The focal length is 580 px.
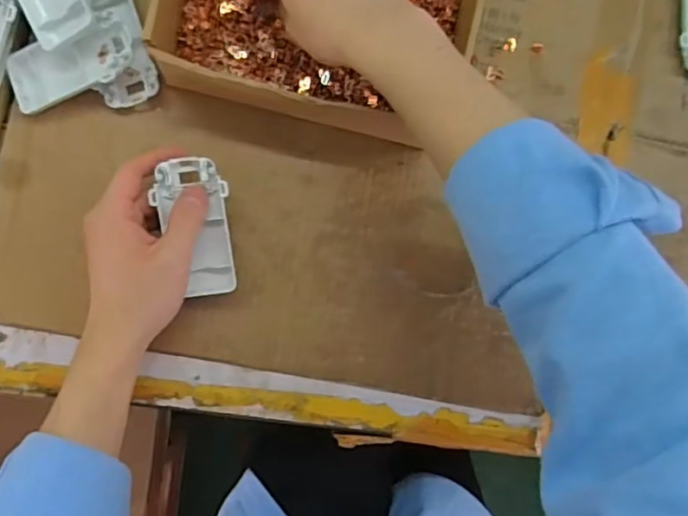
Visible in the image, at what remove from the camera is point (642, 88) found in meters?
0.461

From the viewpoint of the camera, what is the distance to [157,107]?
43.7 centimetres

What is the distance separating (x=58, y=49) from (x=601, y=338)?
396 mm

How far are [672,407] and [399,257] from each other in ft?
0.767

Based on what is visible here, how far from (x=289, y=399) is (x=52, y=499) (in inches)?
6.59

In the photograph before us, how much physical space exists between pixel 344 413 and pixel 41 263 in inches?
9.97

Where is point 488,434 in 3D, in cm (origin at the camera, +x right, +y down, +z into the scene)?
(11.0, 13.4, 44.4)

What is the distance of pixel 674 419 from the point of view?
0.806 ft

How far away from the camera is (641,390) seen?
253 millimetres

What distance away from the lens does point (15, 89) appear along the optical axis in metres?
0.418

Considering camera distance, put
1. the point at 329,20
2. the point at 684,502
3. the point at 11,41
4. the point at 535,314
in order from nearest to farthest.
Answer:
1. the point at 684,502
2. the point at 535,314
3. the point at 329,20
4. the point at 11,41

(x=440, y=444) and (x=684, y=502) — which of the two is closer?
(x=684, y=502)

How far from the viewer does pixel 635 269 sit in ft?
0.879

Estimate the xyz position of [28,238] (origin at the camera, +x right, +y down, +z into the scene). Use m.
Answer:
(-0.234, -0.014, 0.427)

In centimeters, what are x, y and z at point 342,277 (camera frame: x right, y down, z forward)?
(-0.1, 1.5, 43.7)

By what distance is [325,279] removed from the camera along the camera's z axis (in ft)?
1.429

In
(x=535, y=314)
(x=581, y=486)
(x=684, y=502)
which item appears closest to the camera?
(x=684, y=502)

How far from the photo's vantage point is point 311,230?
0.439m

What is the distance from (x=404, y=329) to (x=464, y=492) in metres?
0.195

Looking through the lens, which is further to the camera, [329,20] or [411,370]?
[411,370]

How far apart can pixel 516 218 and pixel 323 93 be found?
0.189m

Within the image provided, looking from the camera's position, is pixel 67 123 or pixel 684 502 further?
pixel 67 123

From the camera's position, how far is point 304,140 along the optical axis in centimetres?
43.4
